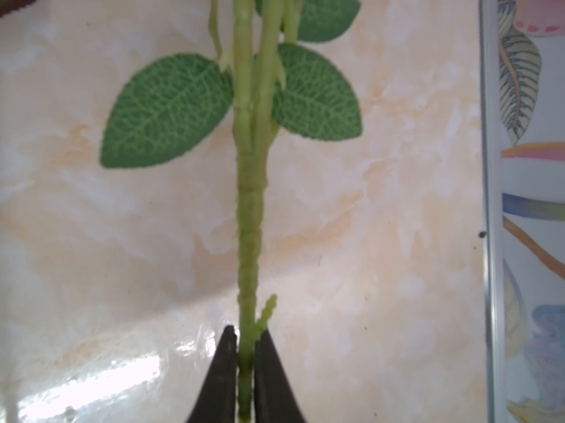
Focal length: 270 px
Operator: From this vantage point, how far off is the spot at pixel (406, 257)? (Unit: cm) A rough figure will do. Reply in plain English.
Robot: The spot at pixel (406, 257) appears at a camera distance of 15cm.
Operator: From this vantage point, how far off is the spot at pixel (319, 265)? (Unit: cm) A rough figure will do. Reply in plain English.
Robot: The spot at pixel (319, 265) appears at a camera distance of 13cm.
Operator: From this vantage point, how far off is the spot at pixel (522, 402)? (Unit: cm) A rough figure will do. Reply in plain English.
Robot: The spot at pixel (522, 402) appears at a camera distance of 28cm.
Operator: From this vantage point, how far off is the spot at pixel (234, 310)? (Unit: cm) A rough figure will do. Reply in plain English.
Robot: The spot at pixel (234, 310) appears at a camera distance of 12cm.
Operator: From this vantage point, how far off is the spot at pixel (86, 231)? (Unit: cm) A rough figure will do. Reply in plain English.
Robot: The spot at pixel (86, 231) appears at a camera distance of 9cm.
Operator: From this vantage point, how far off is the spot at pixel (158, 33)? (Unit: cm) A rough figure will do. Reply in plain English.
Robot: The spot at pixel (158, 33) appears at a camera distance of 9cm.
